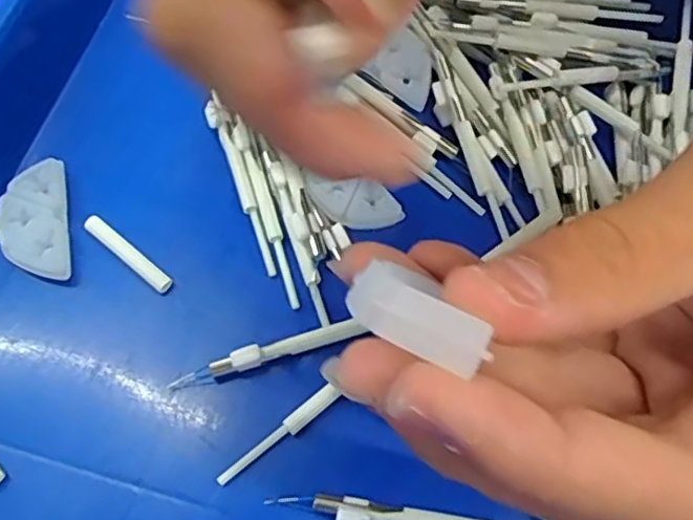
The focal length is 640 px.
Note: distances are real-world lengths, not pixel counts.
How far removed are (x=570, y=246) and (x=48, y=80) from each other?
0.183 m

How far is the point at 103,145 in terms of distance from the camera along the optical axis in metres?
0.212

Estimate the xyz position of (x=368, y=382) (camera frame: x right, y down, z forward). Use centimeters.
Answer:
(0.4, 2.0, 10.5)

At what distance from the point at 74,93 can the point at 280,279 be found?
0.100 metres

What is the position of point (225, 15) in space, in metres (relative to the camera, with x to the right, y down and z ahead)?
(-0.018, -0.037, 0.097)

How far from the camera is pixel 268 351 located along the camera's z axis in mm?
181

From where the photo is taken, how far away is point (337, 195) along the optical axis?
0.203m

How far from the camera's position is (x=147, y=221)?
201mm

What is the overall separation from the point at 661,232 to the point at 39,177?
17.3 centimetres

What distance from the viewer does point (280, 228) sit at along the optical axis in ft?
0.657

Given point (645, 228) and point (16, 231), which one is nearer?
point (645, 228)

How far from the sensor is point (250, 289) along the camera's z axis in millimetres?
196

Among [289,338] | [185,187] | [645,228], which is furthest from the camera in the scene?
[185,187]

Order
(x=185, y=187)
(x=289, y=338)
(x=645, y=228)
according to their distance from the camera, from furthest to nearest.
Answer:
1. (x=185, y=187)
2. (x=289, y=338)
3. (x=645, y=228)

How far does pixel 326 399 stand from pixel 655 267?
0.097 metres

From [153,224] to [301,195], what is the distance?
0.048 metres

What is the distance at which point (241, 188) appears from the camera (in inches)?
8.07

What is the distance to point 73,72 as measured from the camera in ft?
0.728

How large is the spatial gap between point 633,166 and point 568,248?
0.118 m

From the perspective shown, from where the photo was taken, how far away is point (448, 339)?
0.099 m

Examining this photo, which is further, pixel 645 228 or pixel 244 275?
pixel 244 275

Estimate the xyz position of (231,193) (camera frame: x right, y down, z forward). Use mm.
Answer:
(-37, -21, 206)
